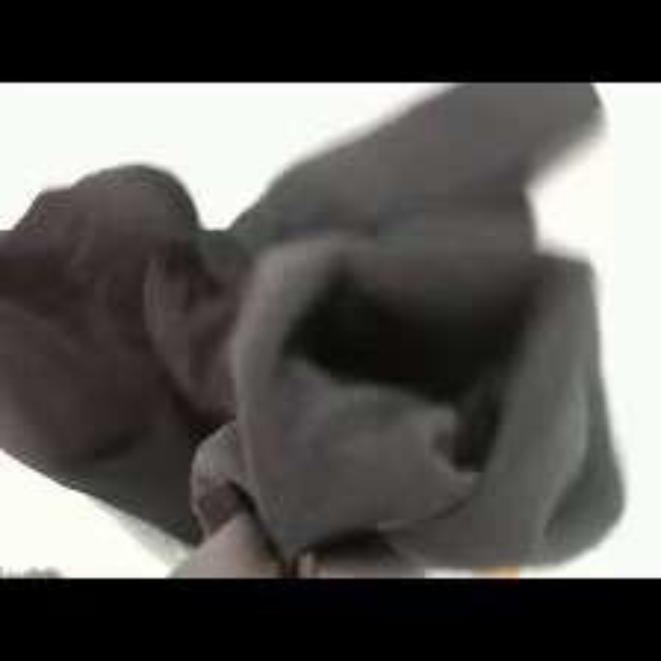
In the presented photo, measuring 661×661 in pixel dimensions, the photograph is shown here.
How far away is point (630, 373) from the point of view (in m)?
0.284

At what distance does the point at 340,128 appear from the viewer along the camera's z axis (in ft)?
1.231

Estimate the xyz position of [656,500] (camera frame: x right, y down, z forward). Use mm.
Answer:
(151, 54, 278)

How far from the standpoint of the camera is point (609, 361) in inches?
11.41

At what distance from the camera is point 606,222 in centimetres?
28.7

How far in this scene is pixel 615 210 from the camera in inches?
11.18

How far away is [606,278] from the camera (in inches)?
11.35

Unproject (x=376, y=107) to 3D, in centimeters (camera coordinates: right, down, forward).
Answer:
(4.7, -13.7, 35.7)

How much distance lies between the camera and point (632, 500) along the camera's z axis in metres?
0.283

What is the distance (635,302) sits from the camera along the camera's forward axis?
0.281 metres

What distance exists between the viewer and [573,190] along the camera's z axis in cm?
29.6

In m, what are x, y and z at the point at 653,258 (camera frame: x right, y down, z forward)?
(0.148, -0.044, 0.275)

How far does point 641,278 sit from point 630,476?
8.2 centimetres
